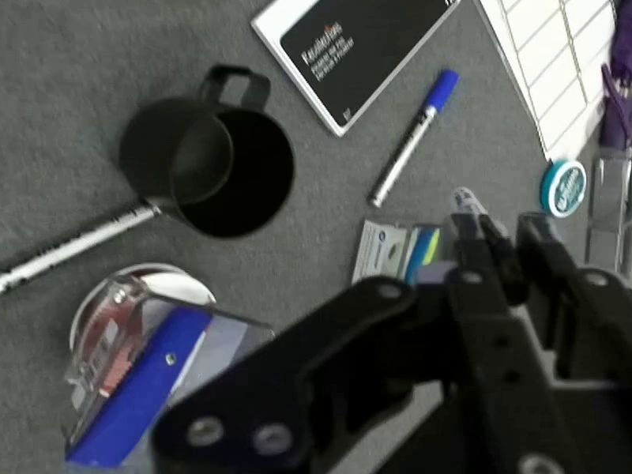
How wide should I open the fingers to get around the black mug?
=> 0.093 m
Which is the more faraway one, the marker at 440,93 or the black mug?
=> the marker
